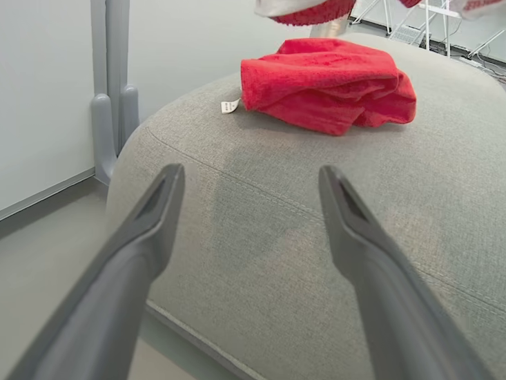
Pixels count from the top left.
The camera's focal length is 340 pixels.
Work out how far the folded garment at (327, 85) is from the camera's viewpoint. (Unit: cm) 34.3
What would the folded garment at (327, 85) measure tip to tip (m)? 0.196
